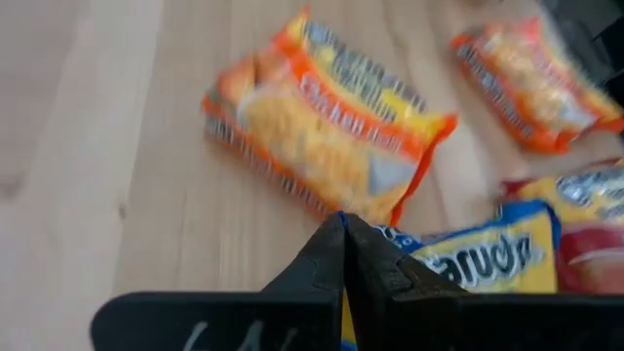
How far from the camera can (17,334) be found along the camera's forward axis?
0.413 ft

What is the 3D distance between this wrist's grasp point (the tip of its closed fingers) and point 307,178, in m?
0.057

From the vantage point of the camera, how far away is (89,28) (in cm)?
20.0

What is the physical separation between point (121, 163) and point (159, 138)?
0.024 m

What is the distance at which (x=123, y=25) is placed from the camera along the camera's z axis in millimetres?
208

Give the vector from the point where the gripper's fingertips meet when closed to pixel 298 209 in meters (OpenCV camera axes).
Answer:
(-0.019, -0.001, 0.073)

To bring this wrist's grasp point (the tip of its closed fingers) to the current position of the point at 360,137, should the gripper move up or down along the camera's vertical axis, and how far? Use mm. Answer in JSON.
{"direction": "up", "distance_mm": 42}

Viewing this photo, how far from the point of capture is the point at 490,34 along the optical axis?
267mm

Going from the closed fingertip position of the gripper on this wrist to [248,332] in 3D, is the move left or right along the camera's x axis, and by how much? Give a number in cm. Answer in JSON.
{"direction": "left", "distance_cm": 1.7}

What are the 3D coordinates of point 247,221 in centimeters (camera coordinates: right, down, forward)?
(-3.7, 2.3, 17.1)

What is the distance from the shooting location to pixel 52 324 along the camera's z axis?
130mm

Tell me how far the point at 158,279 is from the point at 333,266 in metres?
0.114

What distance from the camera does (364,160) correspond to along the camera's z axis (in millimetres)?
176

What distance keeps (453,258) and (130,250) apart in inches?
5.75

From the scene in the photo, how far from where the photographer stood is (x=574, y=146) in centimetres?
28.1

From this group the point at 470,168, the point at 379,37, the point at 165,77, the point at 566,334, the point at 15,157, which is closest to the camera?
the point at 566,334

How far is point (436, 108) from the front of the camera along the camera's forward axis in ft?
0.830

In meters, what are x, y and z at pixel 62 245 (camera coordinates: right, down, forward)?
(-0.116, 0.031, 0.144)

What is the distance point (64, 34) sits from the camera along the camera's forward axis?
193 millimetres

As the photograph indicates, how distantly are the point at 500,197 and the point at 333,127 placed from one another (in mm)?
140

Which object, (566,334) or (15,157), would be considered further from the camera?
(15,157)

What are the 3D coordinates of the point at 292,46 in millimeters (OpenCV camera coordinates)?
(-13, -80, 190)

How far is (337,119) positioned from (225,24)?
0.410 feet

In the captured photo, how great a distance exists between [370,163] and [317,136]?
0.033m

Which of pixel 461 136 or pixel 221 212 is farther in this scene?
pixel 461 136

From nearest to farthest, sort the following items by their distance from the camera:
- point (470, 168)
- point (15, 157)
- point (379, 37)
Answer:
point (15, 157) → point (470, 168) → point (379, 37)

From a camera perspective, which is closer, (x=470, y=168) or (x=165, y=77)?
(x=165, y=77)
